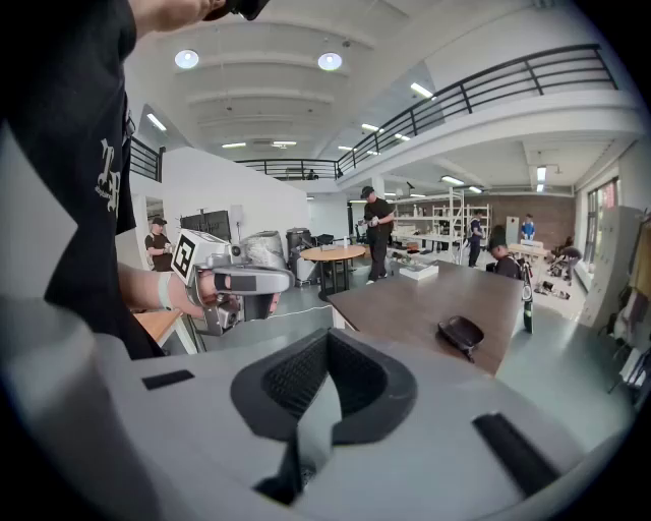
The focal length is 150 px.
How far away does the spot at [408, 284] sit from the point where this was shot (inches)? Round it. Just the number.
42
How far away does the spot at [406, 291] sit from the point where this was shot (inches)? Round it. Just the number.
38
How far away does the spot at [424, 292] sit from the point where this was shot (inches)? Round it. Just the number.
36
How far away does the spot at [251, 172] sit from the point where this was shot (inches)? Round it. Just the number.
148
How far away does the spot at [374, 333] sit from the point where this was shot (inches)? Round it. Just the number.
25
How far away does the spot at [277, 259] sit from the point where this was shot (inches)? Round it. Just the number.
117
